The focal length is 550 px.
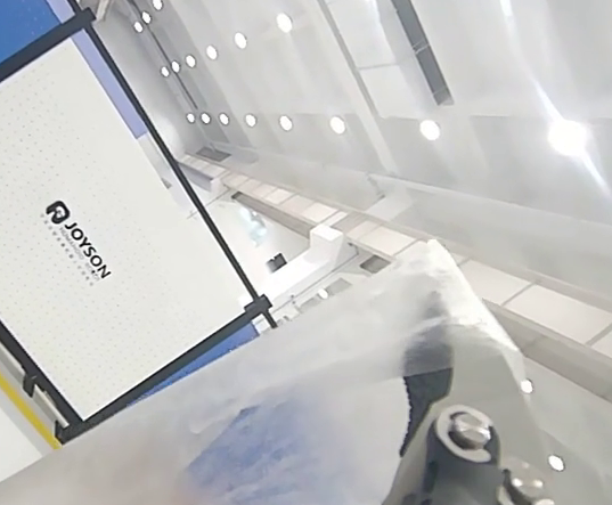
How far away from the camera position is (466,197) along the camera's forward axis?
445.44 inches

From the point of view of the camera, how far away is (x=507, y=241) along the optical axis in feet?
36.615

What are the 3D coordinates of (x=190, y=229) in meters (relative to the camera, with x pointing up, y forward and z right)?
(0.101, 2.374, -0.494)

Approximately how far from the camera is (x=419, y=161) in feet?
38.395

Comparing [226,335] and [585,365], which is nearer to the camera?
[226,335]

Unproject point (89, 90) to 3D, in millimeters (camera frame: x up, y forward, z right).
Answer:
(654, 2047, -844)

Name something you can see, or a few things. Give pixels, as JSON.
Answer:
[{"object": "thin see-through plastic bag", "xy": [291, 434]}]

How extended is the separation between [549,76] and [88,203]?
8113 mm

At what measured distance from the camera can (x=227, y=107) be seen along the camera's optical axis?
45.007ft

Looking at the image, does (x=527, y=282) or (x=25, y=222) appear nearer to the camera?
(x=25, y=222)

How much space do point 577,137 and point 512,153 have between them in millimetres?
1168

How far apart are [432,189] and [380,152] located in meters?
1.395

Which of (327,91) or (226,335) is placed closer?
(226,335)

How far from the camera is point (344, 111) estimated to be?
12357 millimetres

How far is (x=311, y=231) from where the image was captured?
13302 millimetres

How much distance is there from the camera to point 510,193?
1051.5 centimetres

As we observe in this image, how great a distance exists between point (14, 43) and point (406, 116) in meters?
9.846

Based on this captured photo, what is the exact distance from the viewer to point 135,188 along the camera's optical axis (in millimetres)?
2230
